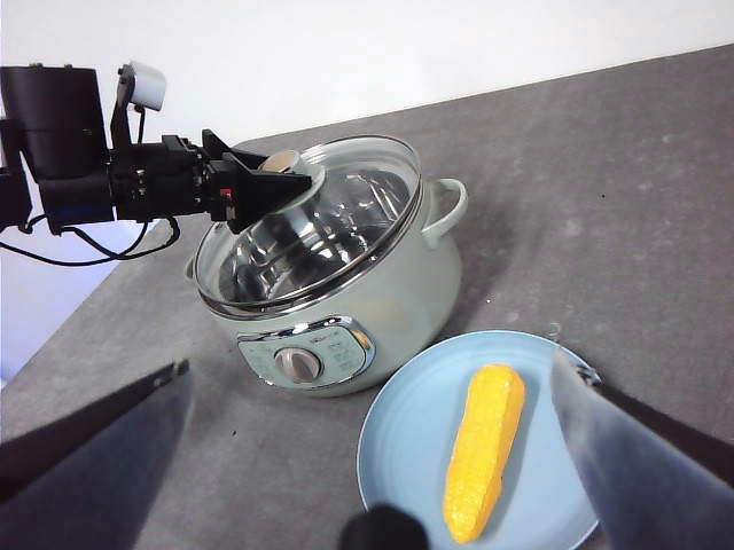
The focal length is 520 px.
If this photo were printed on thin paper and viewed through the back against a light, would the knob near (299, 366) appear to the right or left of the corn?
right
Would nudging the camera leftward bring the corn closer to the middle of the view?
no
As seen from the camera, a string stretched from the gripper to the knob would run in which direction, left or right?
left
